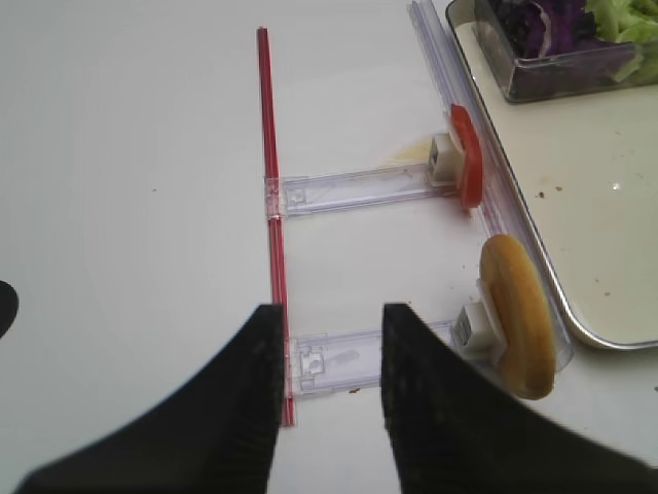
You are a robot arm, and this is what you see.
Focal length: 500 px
- side offset the red strip at (278, 268): Left by 3.7 cm
- tool tip to the red strip at (278, 268) along axis: 23.5 cm
